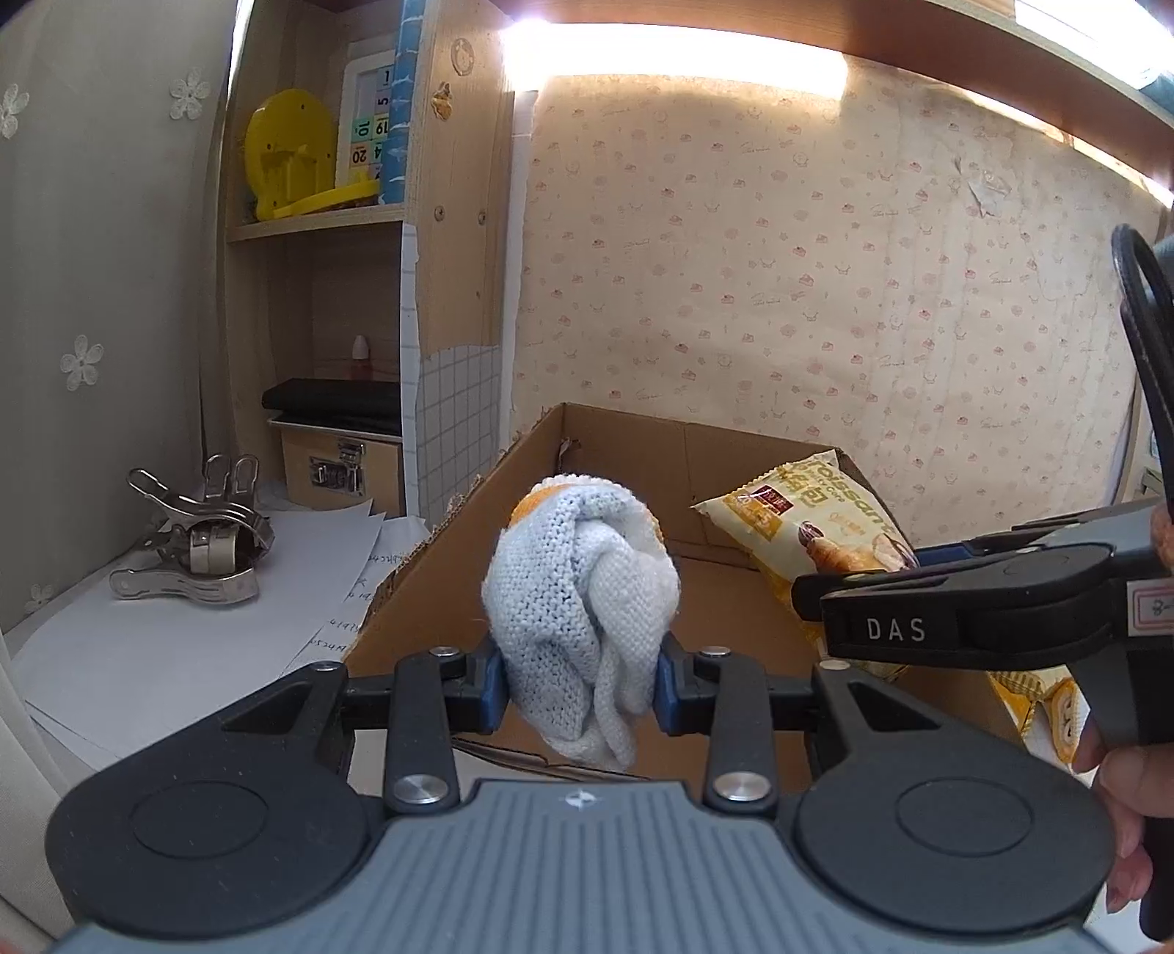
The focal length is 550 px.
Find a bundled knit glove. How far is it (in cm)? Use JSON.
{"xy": [588, 588], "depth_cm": 11.4}
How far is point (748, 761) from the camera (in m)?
0.064
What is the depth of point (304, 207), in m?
0.328
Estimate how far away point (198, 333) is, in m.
0.360
